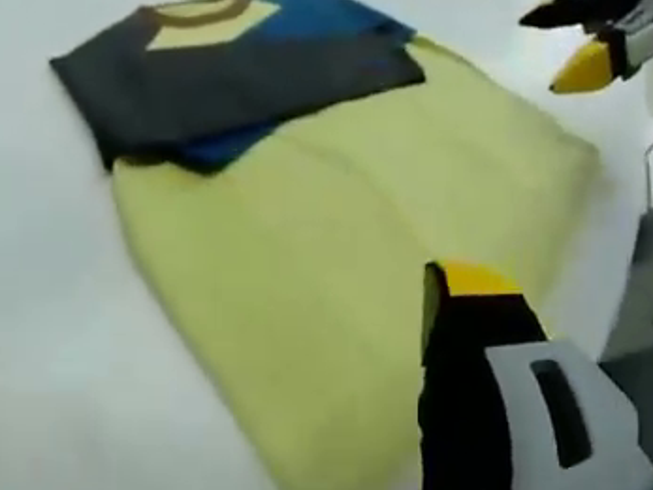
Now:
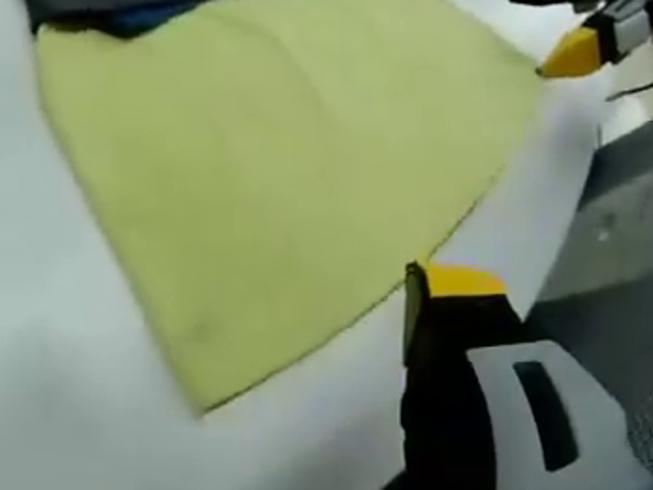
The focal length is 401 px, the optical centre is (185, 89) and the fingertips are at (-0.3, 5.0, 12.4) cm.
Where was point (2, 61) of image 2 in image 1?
[78, 204]
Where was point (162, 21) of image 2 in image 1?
[239, 152]
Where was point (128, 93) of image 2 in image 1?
[219, 242]
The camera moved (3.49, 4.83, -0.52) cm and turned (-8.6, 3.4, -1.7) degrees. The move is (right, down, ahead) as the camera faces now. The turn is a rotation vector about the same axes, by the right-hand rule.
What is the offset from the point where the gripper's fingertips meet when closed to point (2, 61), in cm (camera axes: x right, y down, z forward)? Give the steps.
In image 1: (78, 204)
Lens distortion: too large to triangulate
Depth by eye ≈ 24.0 cm
Right of the camera ≈ -11.8 cm
Down from the camera ≈ -1.8 cm
Offset = (right, down, depth) - fingertips = (-11.8, -1.8, 24.0) - (-0.3, 5.0, 12.4) = (-11.5, -6.8, 11.6) cm
Between the fingers? no
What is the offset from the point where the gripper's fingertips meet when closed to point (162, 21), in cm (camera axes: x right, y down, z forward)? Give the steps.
In image 1: (239, 152)
Lens distortion: small
Without the rotation = (239, 152) rotated by (8.6, -3.4, 1.7) degrees = (213, 92)
Parallax in y = 92 - 21 = 71 px
Pixels from centre = 92 - 89 = 3 px
Depth = (focal length · move down - pixels from centre · move ahead) / parallax = (401 · 4.83 - 3 · (-0.52)) / 71 = (1936.83 - (-1.56)) / 71 = 1938.39 / 71 = 27.3 cm
Right of the camera = (x - centre x) · depth / focal length = (162 - 185) · 27.3 / 401 = -1.6 cm
Down from the camera = (y - centre y) · depth / focal length = (21 - 89) · 27.3 / 401 = -4.6 cm
Offset = (right, down, depth) - fingertips = (-1.6, -4.6, 27.3) - (-0.3, 5.0, 12.4) = (-1.3, -9.6, 14.9) cm
Between the fingers? no
